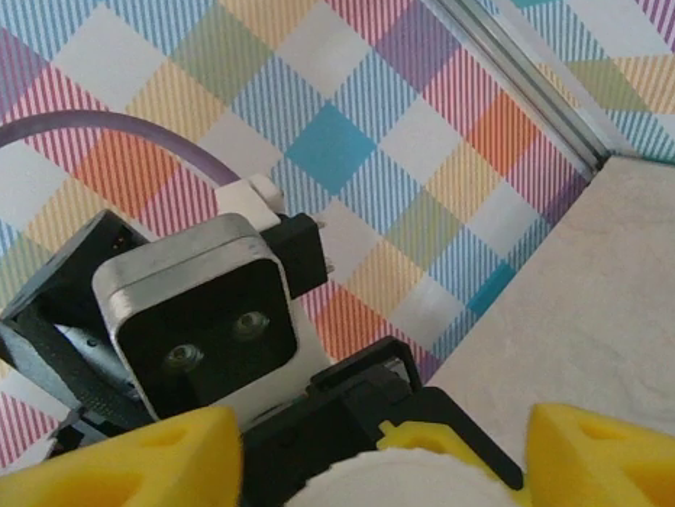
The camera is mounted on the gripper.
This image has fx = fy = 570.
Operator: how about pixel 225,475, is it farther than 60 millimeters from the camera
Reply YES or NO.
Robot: YES
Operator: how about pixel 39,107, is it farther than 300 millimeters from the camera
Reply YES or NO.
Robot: YES
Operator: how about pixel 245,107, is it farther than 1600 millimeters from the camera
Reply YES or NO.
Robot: NO
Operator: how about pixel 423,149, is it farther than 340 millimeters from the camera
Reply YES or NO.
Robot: YES
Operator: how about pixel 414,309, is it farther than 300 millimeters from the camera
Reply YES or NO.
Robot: YES
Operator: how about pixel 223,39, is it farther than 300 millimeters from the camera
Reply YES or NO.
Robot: YES
